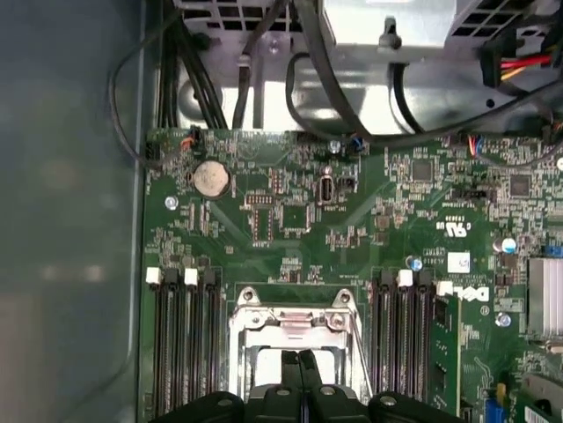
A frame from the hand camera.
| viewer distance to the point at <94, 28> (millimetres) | 152 |
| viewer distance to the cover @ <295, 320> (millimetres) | 195 |
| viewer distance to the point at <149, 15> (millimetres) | 203 |
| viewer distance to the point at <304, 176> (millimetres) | 204 |
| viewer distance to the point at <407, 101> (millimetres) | 218 |
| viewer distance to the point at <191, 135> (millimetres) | 185 |
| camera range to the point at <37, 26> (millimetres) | 118 |
